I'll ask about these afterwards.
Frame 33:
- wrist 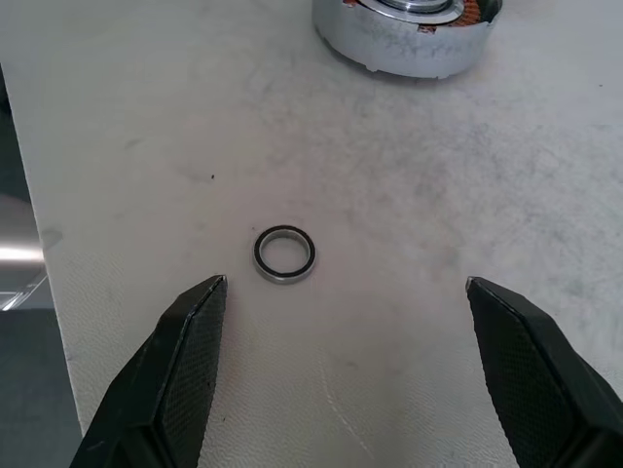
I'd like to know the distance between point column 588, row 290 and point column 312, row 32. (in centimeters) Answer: 16.9
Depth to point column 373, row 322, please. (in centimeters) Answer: 11.5
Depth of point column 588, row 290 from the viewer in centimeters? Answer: 13.3
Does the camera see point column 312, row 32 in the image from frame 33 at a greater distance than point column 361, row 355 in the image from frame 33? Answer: Yep
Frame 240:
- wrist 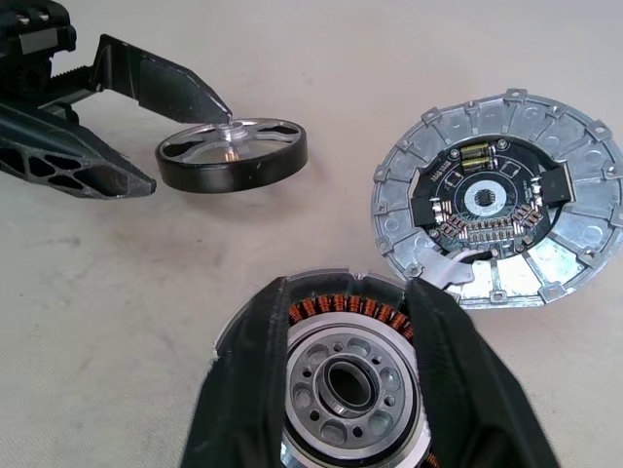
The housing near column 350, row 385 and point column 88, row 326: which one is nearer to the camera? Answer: housing near column 350, row 385
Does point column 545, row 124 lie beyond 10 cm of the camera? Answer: Yep
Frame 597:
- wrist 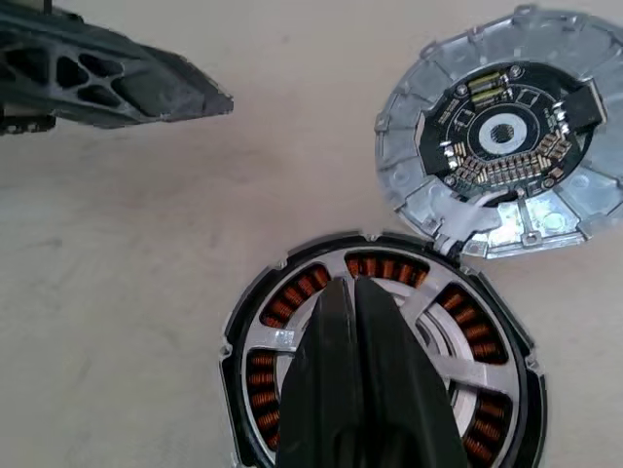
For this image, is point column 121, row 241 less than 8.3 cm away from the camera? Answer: Nope
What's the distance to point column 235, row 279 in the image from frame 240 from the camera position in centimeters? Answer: 17.8
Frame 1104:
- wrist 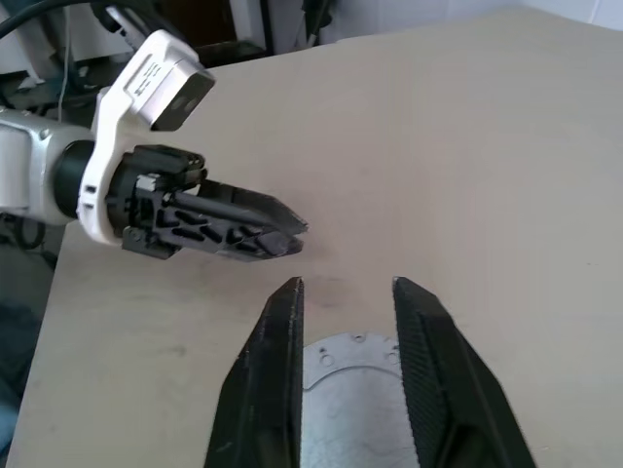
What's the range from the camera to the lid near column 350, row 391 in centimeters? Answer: 13.9
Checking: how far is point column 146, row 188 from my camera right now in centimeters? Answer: 19.1
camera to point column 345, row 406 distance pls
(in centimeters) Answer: 13.9
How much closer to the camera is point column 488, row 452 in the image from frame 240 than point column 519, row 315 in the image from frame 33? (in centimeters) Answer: 2.0
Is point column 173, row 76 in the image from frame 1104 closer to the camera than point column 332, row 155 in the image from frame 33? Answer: Nope
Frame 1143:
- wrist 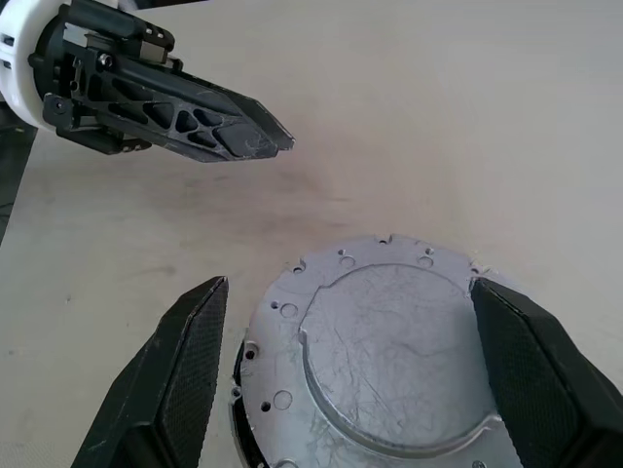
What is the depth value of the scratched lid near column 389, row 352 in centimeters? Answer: 9.1
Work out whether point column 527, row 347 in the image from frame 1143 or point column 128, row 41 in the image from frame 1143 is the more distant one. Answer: point column 128, row 41 in the image from frame 1143
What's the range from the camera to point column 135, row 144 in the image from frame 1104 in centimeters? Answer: 20.2
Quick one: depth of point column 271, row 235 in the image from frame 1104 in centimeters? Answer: 20.4
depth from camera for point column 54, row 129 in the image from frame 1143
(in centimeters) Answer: 16.7
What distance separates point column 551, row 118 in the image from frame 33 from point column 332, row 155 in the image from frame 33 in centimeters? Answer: 11.7
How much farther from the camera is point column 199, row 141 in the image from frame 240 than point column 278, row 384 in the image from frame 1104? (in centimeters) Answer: 14.6
